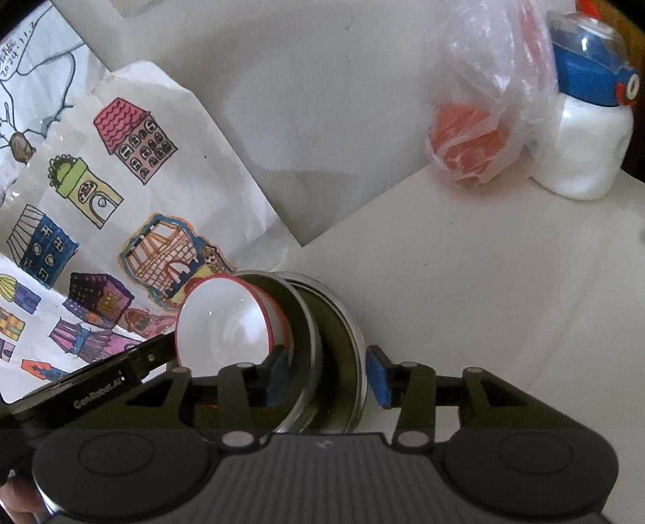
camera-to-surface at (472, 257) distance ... 20.9 centimeters
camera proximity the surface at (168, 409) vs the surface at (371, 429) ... The surface at (168, 409)
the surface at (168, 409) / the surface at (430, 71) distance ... 25.2 centimeters
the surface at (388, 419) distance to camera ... 18.3 centimeters
